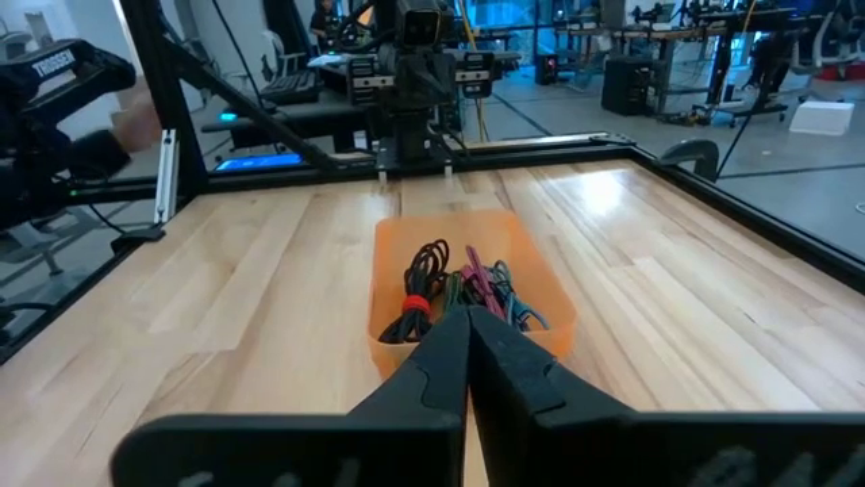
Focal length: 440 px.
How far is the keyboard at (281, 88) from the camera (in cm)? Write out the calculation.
Physical span ≈ 15.0 cm
Edge pixels: (261, 90), (318, 85)
Apparent span = √((318 − 261)² + (90 − 85)²) = 57 px
Depth = focal length × physical span / apparent span = 440 × 15.0 / 57 = 115.8 cm
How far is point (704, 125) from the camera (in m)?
4.172
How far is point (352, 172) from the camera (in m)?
0.721
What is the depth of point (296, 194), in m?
0.687
